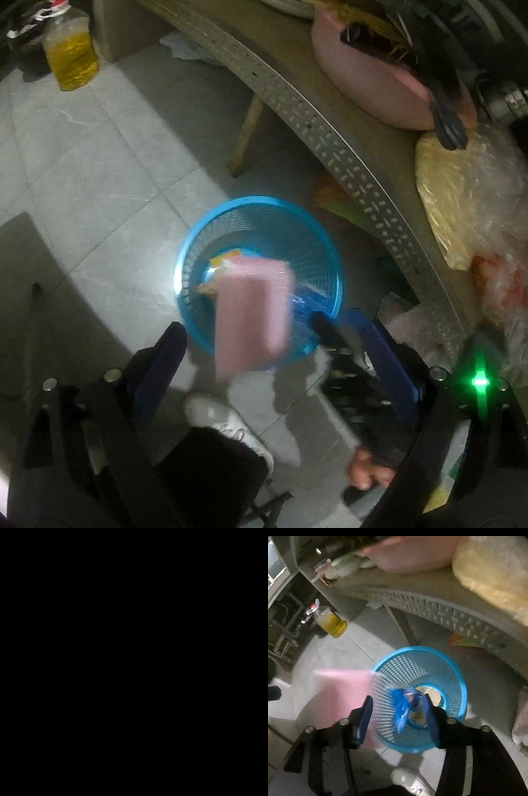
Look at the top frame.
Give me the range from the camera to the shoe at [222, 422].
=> 47.8 cm
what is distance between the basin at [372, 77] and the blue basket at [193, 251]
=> 33.9 cm
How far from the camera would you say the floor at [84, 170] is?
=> 49.3 cm
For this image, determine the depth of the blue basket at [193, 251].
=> 37.8 cm
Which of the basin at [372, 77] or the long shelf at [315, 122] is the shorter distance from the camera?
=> The basin
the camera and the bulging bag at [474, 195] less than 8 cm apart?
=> No
